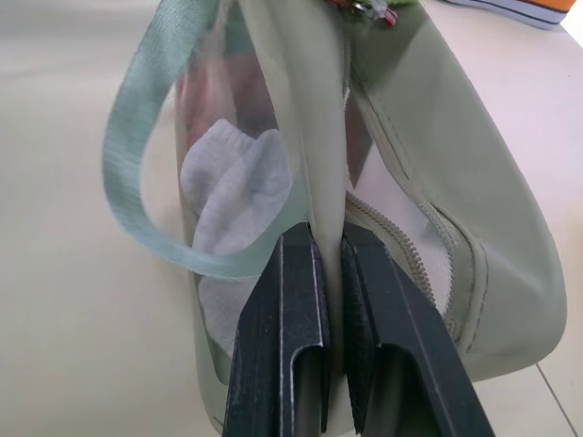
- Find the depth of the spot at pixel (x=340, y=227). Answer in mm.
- 82 mm
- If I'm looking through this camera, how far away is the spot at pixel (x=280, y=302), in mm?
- 64 mm
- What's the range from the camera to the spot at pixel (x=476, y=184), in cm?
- 11.5 cm
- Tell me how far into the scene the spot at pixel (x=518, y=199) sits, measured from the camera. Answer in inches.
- 4.4 in
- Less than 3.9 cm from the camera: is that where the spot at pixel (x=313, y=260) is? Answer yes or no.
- no
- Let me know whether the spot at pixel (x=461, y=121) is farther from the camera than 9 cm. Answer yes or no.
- yes
